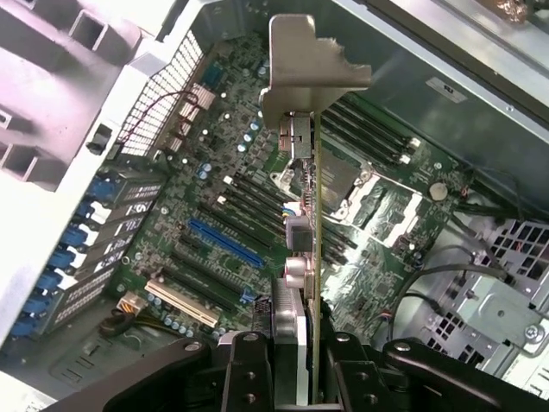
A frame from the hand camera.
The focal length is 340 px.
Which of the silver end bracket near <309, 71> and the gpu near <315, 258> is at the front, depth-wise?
The silver end bracket is in front.
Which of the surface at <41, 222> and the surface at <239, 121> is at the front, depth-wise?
The surface at <41, 222> is in front.
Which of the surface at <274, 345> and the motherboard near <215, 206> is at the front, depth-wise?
The surface at <274, 345> is in front.
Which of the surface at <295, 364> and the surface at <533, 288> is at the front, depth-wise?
The surface at <295, 364> is in front.
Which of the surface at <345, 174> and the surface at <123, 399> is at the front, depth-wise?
The surface at <123, 399> is in front.
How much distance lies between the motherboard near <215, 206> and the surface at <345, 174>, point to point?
Roughly 0.144 m.
